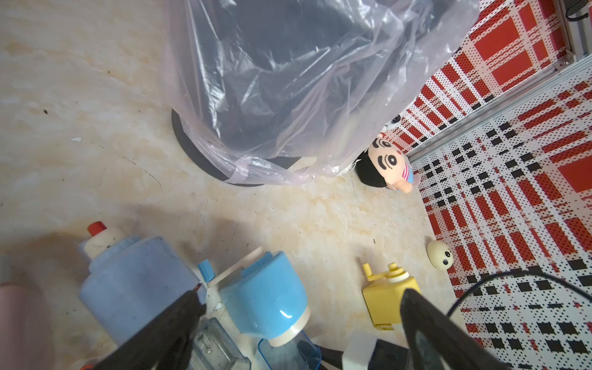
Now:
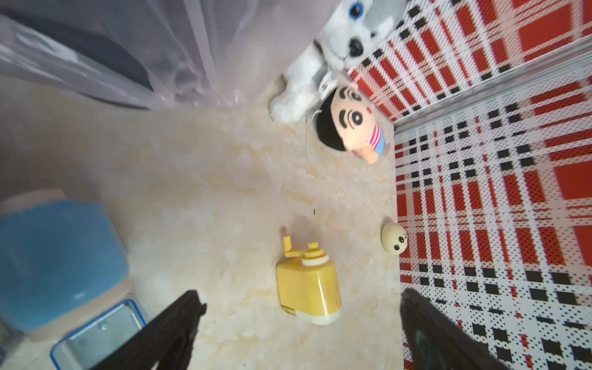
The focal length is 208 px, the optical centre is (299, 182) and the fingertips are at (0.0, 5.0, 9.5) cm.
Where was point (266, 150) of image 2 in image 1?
[331, 197]
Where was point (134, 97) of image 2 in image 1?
[287, 180]
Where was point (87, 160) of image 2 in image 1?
[240, 227]
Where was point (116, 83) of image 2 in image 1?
[282, 174]
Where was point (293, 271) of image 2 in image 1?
[382, 290]
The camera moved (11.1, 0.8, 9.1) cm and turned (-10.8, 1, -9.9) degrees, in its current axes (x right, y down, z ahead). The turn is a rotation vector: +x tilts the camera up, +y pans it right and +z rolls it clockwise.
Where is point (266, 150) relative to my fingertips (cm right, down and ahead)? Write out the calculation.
Match in image 1: (331, 197)
Lens distortion: small
Without the rotation = (331, 197) rotated by (10.8, -1, 9.9) degrees = (328, 163)
Disparity in x = 328 - 266 = 62 px
Pixels from centre = 328 - 299 = 29 px
Depth = (focal length * move right - pixels from centre * move ahead) / disparity = (208 * 11.1 - 29 * 9.1) / 62 = (2308.8 - 263.9) / 62 = 2044.9 / 62 = 33.0 cm
Right of the camera ~ -5.2 cm
Down from the camera ~ -4.9 cm
Offset = (right, down, depth) - fingertips = (-5.2, -4.9, 33.0) - (0.0, 5.0, 9.5) = (-5.2, -9.9, 23.5) cm
Between the fingers? no
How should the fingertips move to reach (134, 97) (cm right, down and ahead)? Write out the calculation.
Match in image 1: (287, 180)
Lens distortion: small
Without the rotation = (287, 180) rotated by (10.8, -1, 9.9) degrees = (287, 138)
Disparity in x = 287 - 134 = 153 px
Pixels from centre = 287 - 299 = -12 px
Depth = (focal length * move right - pixels from centre * move ahead) / disparity = (208 * 11.1 - (-12) * 9.1) / 153 = (2308.8 - (-109.2)) / 153 = 2418 / 153 = 15.8 cm
Right of the camera ~ -12.5 cm
Down from the camera ~ -6.1 cm
Offset = (right, down, depth) - fingertips = (-12.5, -6.1, 15.8) - (0.0, 5.0, 9.5) = (-12.5, -11.1, 6.3) cm
Between the fingers? no
